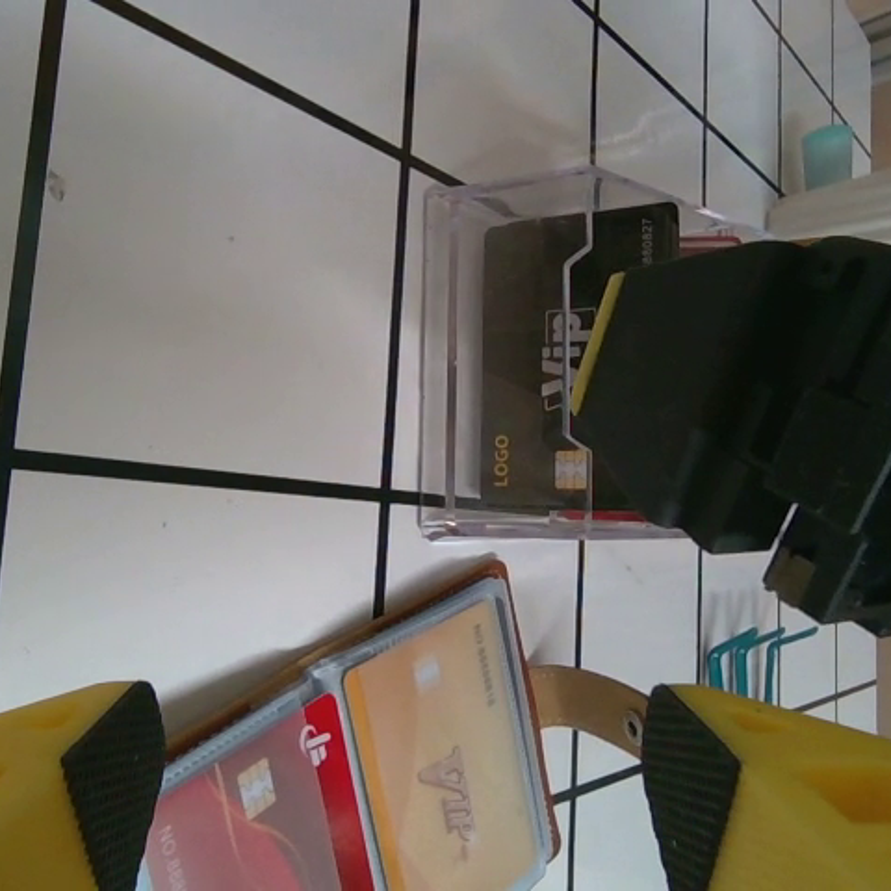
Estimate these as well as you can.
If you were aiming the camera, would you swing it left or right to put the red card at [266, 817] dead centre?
left
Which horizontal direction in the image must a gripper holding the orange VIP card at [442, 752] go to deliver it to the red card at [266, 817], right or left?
left
